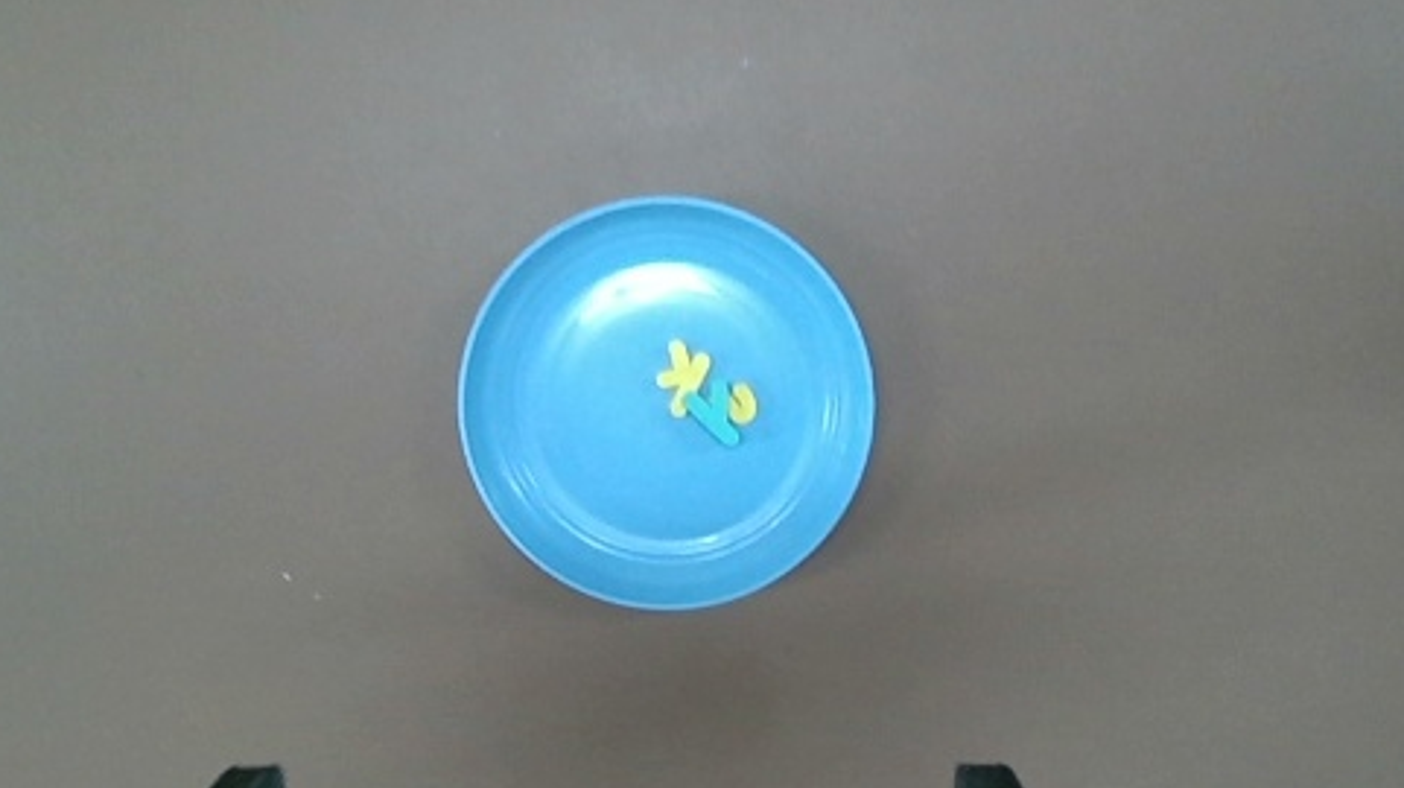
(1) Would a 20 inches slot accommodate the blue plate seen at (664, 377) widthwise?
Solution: Yes
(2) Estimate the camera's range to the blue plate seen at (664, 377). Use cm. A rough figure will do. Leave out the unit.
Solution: 55
